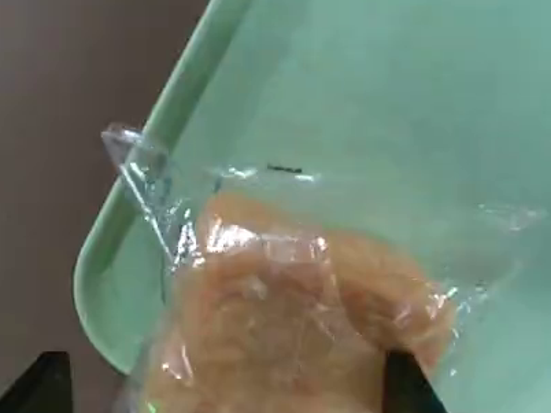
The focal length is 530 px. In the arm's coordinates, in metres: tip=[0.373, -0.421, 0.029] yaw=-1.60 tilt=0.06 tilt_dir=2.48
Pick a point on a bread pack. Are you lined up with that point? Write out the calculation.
Bread pack: pixel (284, 367)
Going straight down, the gripper lands at: (230, 361)
Gap right in the picture ≈ 0.016 m
Gap up in the picture ≈ 0.004 m
Picture right, in the arm's axes = (cos(yaw), sin(yaw)) = (cos(-1.60), sin(-1.60)) = (-0.029, -1.000)
Picture up, in the arm's axes = (-sin(yaw), cos(yaw)) = (1.000, -0.029)
Move = gap right × picture right + gap up × picture up = 0.016 × (-0.029, -1.000) + 0.004 × (1.000, -0.029) = (0.004, -0.016) m
Target = tip + move = (0.373, -0.421) + (0.004, -0.016) = (0.377, -0.437) m
Distance to move = √(0.004² + (-0.016)²) = 0.016 m
Lined up (within 0.02 m)? 0.016 < 0.02, so yes
